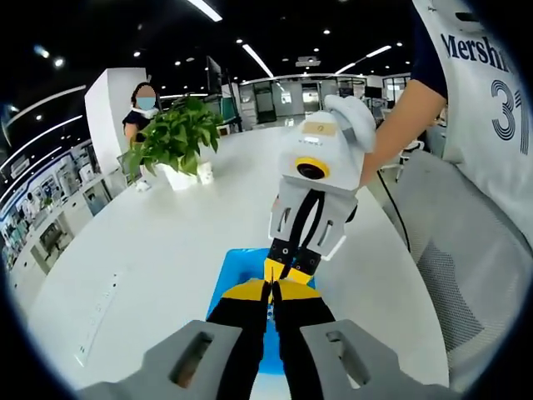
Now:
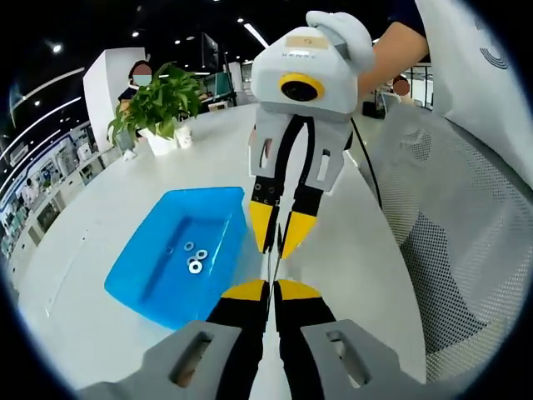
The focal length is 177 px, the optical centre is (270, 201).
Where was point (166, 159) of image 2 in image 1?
[187, 195]
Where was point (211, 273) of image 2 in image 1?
hidden
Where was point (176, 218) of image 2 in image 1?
[237, 273]
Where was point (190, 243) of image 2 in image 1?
hidden
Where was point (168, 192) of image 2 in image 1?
[230, 251]
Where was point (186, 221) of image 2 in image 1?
[246, 274]
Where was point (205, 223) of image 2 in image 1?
hidden
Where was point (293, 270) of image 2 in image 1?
[354, 307]
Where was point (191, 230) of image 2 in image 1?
hidden
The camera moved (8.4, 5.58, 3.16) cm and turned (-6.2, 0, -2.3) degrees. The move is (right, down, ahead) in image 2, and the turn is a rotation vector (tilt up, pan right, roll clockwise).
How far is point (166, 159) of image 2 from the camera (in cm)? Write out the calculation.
In image 1: (187, 195)
Lens distortion: too large to triangulate
Depth by eye ≈ 51.3 cm
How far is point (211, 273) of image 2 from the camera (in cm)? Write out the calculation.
In image 1: hidden, so can't triangulate
Depth by eye ≈ 12.6 cm
